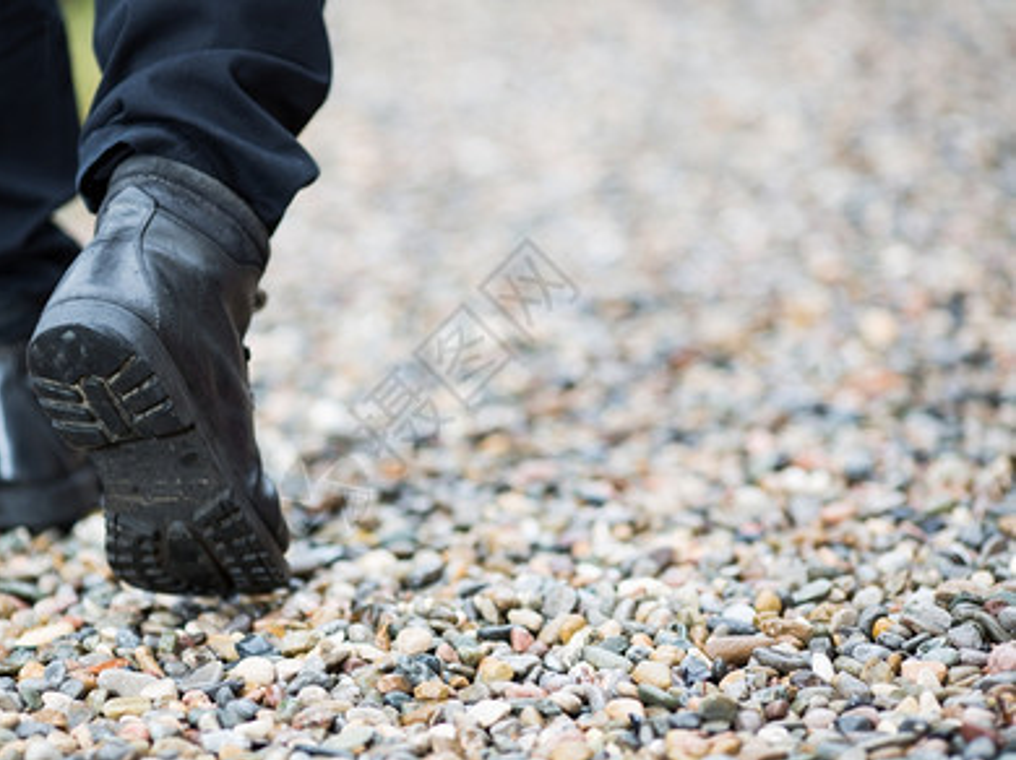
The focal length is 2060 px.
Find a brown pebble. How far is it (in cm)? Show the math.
Position in the image: (735, 646)
Opposite edges: (704, 649), (772, 641)
Span in the image = √((772 - 704)² + (649 - 641)²) = 68 px
Physical span ≈ 3.9 cm
Depth = focal length · physical span / span in the image = 2060 · 3.9 / 68 = 118.1 cm
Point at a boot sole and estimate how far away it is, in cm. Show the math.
Position in the image: (149, 456)
Opposite edges: (56, 308), (235, 592)
Span in the image = √((235 - 56)² + (592 - 308)²) = 336 px
Physical span ≈ 19.1 cm
Depth = focal length · physical span / span in the image = 2060 · 19.1 / 336 = 117.1 cm
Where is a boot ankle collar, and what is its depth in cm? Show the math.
Position in the image: (199, 196)
Opposite edges: (123, 162), (269, 243)
Span in the image = √((269 - 123)² + (243 - 162)²) = 167 px
Physical span ≈ 9.5 cm
Depth = focal length · physical span / span in the image = 2060 · 9.5 / 167 = 117.2 cm
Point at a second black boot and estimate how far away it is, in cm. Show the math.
Position in the image: (165, 381)
Opposite edges: (139, 157), (191, 589)
Span in the image = √((191 - 139)² + (589 - 157)²) = 435 px
Physical span ≈ 24.7 cm
Depth = focal length · physical span / span in the image = 2060 · 24.7 / 435 = 117.0 cm
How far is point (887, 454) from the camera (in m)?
1.540
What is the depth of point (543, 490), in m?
1.524
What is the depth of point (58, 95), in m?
1.415
